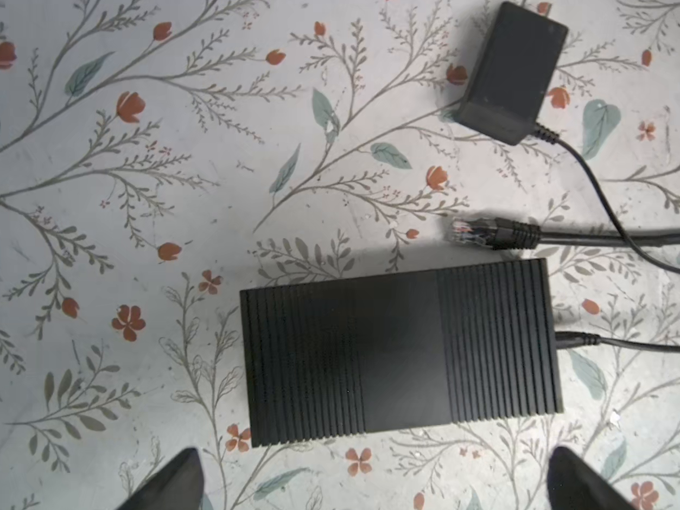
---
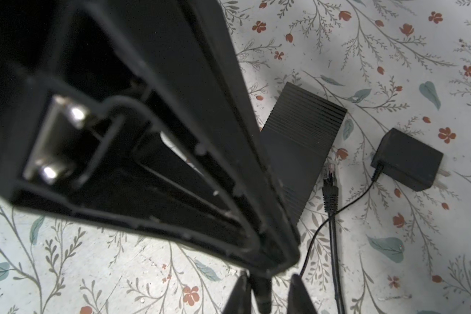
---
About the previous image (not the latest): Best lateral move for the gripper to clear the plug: left.
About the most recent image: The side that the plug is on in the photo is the right.
